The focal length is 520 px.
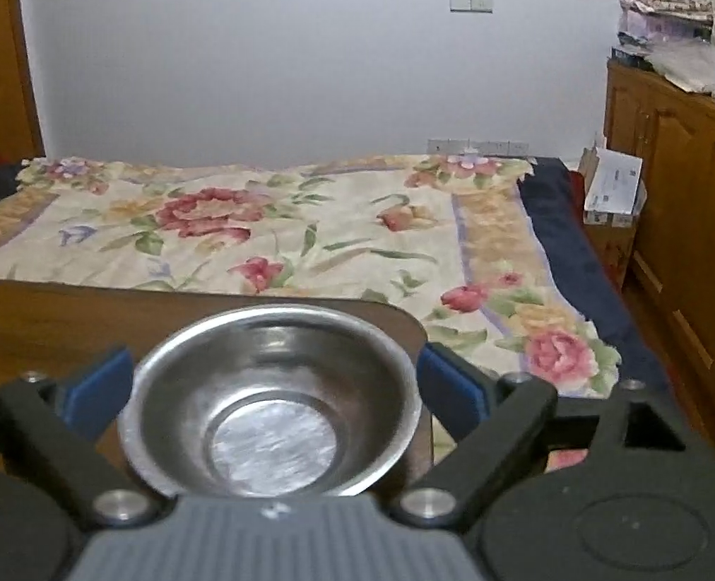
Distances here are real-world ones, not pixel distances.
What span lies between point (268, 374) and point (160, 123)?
2.11 metres

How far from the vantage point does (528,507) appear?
0.186ft

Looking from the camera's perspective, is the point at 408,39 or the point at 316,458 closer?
the point at 316,458

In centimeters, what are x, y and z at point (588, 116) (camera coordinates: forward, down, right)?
(192.4, -67.7, 97.6)

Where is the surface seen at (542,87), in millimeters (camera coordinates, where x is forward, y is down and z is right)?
(1886, -775, 763)

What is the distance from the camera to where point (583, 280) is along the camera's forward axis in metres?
0.90

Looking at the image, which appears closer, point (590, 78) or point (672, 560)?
point (672, 560)

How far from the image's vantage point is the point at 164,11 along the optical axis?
1805mm

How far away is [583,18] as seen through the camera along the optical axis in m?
1.72

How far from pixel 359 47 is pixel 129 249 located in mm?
1318

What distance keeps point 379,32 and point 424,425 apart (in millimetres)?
1885

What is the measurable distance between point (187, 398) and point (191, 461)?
3.9 centimetres

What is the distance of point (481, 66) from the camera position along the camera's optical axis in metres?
1.87

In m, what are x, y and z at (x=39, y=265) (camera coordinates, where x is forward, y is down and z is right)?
(0.913, -0.037, -0.633)

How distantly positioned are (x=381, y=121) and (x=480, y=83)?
43.0cm

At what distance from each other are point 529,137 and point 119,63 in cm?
176.5

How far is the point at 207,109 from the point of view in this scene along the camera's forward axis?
2025 mm

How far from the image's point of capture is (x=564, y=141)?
1988 millimetres

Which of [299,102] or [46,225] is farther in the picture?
[299,102]

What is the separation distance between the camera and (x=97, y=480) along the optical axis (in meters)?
0.06

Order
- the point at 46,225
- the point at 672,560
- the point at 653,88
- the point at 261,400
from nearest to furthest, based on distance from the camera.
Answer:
the point at 672,560 → the point at 261,400 → the point at 46,225 → the point at 653,88

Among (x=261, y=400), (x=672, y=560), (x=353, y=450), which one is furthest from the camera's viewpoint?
(x=261, y=400)

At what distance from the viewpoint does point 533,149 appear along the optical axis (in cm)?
202.0
